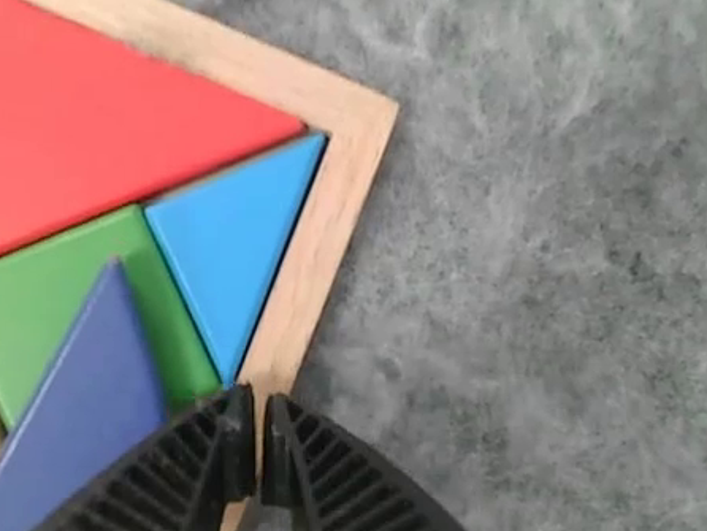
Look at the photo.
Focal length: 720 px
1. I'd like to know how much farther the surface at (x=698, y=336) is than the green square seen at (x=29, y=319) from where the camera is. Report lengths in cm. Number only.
3.6
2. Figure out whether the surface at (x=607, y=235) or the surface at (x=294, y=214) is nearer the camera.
surface at (x=294, y=214)
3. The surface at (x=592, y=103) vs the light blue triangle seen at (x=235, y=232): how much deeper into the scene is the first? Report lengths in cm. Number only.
2.4
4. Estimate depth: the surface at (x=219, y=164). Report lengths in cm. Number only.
12.6
